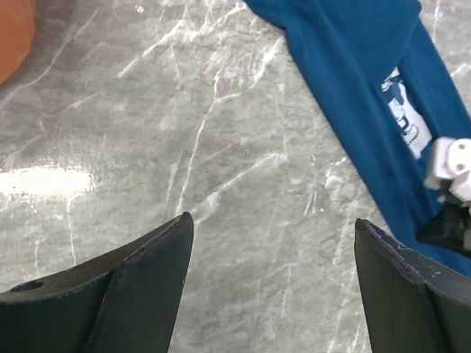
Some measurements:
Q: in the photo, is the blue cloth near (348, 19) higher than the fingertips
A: Yes.
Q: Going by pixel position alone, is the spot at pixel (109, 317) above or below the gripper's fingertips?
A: The spot at pixel (109, 317) appears below the gripper's fingertips in the photo.
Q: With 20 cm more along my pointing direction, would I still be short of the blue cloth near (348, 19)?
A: yes
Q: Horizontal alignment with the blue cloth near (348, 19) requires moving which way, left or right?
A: From the hand's current position, the blue cloth near (348, 19) is to the right.
